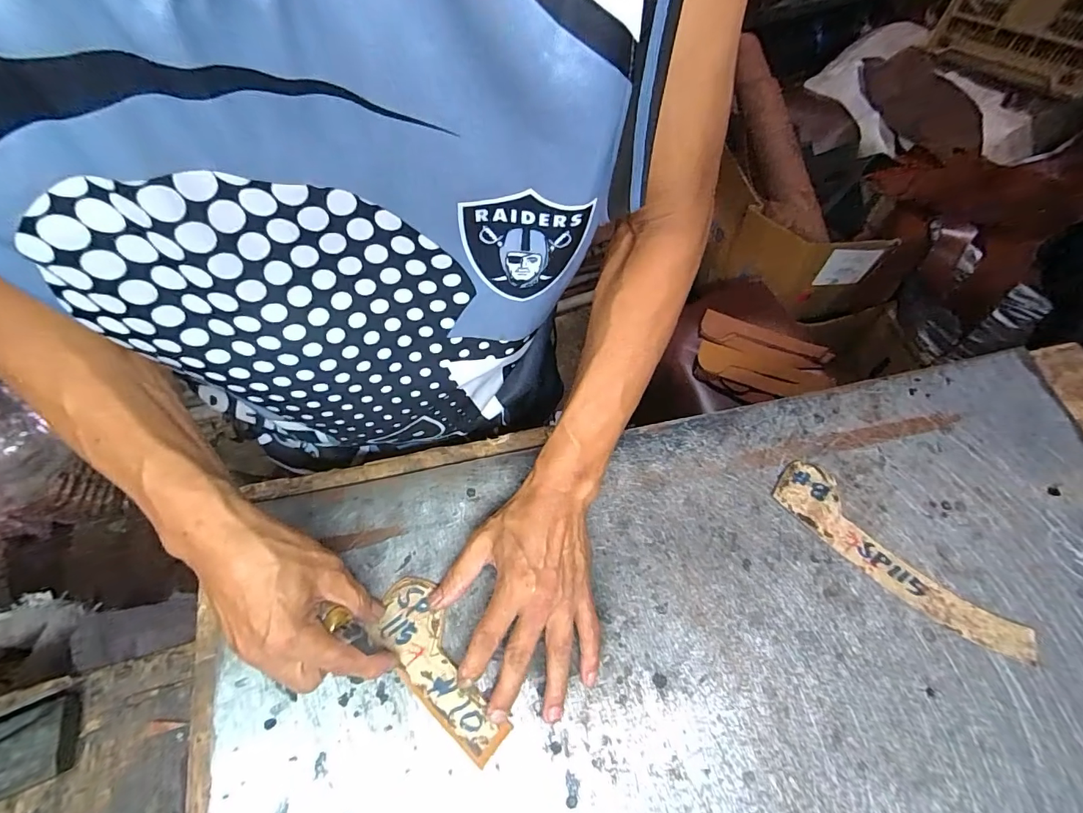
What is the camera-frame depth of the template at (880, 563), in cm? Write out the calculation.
Opposite edges: (781, 470), (1034, 663)
Real size across the line of sight ≈ 26.3 cm
Apparent size = sqrt((1034 - 781)^2 + (663 - 470)^2) = 318 px
Focal length ≈ 450 px
Depth = focal length * real size / apparent size = 450 * 26.3 / 318 = 37.2 cm
